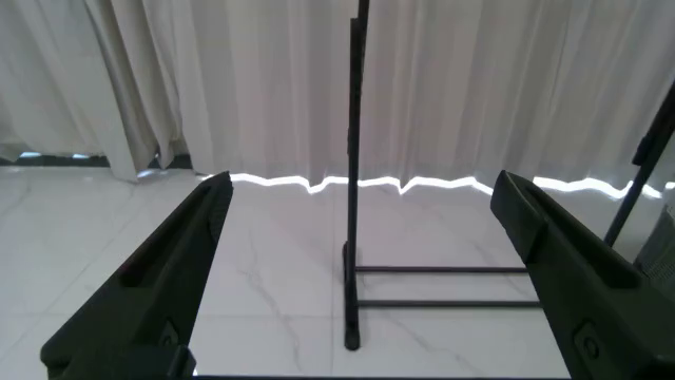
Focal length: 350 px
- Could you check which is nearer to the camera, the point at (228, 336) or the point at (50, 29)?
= point at (228, 336)
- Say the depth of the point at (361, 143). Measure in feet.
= 5.1
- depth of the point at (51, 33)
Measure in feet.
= 4.4
